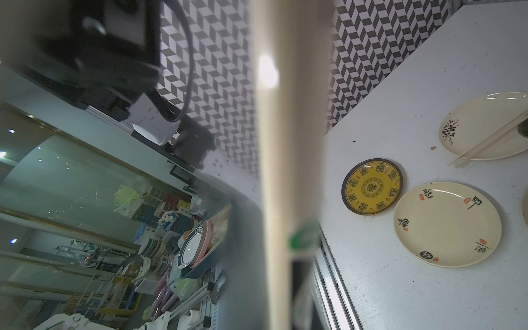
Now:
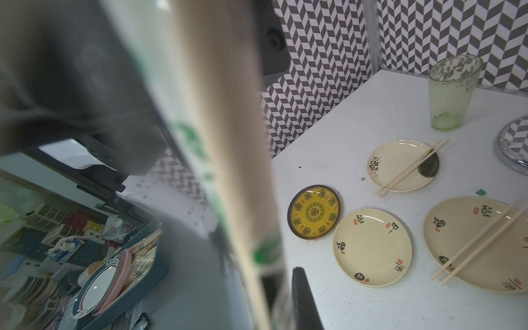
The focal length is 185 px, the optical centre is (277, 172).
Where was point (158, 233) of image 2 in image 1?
[228, 207]
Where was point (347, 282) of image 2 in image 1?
[411, 259]
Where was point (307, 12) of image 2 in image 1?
out of view
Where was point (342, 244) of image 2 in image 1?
[405, 221]
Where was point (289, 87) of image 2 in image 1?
[339, 54]
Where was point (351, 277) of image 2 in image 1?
[416, 255]
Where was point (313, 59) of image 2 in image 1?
[368, 16]
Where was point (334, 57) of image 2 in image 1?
[395, 6]
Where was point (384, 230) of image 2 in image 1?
[461, 206]
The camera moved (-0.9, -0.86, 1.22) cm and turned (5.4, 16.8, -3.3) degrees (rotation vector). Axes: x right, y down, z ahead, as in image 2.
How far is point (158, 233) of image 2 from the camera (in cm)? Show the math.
In image 1: (228, 207)
Lens distortion: small
Without the rotation = (228, 207) rotated by (-5.4, -16.8, 3.3) degrees = (158, 227)
Disparity in y = 227 - 233 = -6 px, too small to triangulate
Depth by eye ~ 66.9 cm
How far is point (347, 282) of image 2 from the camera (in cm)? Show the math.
In image 1: (411, 259)
Lens distortion: small, but non-square pixels can throw off triangulation
Depth by eye ~ 37.4 cm
